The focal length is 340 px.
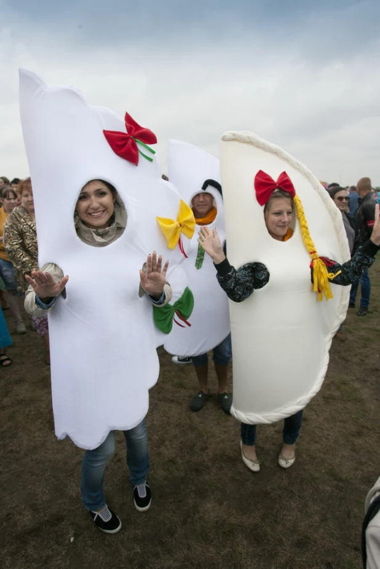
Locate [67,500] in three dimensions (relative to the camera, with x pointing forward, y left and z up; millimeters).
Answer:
(2008, 714, -1265)

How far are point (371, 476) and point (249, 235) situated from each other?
169cm

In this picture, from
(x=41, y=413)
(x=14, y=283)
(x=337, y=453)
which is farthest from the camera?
(x=14, y=283)

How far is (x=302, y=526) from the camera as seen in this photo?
1822 millimetres

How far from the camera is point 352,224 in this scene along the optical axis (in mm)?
4031

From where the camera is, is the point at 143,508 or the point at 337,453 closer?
the point at 143,508

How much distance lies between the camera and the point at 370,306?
508cm

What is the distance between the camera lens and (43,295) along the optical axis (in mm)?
1343

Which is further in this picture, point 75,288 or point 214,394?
point 214,394

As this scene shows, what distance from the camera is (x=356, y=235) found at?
180 inches

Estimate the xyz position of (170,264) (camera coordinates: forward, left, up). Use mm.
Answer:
(1694, 99, 99)

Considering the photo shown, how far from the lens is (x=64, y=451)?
2389 mm

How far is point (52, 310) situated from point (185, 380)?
6.42ft

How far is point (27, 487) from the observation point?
2.11 metres

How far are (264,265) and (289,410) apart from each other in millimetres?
778

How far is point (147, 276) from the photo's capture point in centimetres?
145

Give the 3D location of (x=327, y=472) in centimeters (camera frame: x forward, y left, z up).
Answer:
(215, -86, -118)

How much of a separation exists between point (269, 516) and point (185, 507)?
0.47 metres

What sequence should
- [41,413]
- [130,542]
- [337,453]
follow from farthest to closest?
[41,413], [337,453], [130,542]

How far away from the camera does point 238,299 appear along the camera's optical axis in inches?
66.7

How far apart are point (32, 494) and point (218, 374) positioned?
1.48 m

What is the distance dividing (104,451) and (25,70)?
1659 millimetres

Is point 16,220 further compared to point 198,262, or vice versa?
point 16,220
